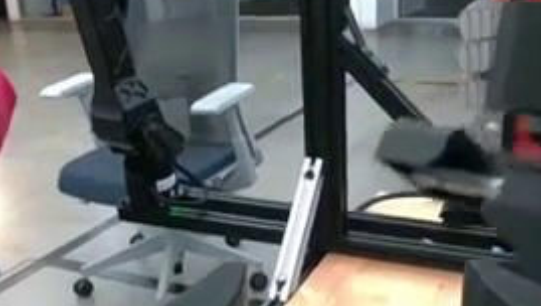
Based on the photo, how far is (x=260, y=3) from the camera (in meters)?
5.433

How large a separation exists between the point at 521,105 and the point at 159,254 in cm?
239.2

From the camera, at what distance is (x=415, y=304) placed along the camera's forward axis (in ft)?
1.968

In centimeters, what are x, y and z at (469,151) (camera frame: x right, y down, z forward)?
(7.8, 0.0, 25.3)

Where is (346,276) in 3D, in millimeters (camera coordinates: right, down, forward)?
(78, 126, 659)

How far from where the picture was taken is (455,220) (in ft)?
2.346

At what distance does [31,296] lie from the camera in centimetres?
230.8

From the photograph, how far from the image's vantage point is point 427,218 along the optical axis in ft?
2.418

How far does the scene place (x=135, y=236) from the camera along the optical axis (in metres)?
2.672

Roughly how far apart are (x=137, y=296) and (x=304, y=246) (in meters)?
1.720

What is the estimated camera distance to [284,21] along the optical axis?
5.474 meters

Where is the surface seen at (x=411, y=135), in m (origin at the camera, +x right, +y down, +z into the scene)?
(0.057, -0.007, 0.264)

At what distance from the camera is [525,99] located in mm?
187

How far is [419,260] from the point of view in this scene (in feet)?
2.191

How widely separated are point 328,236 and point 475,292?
2.002 feet

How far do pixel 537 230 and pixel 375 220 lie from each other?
519 mm
